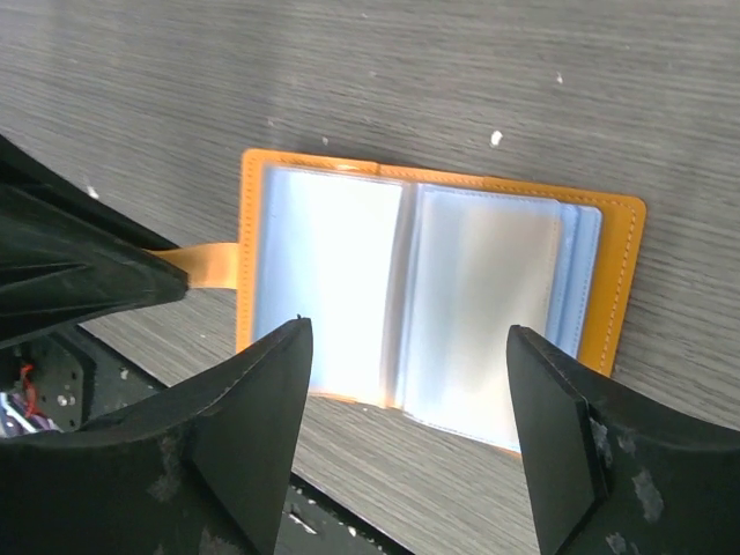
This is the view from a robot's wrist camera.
Give me the range from the camera to the spot at (219, 308). Answer in a sentence.
The spot at (219, 308) sits about 0.286 m away.

distance the spot at (219, 308) and the spot at (152, 71)
Tell me briefly.
Close to 0.137 m.

Checking: how far is the spot at (470, 204) from my camera right now? Answer in a sentence.
Its depth is about 0.179 m.

I want the depth gap: how far behind the spot at (624, 267) is the spot at (124, 355)? Answer in a sentence.
That's about 0.189 m.

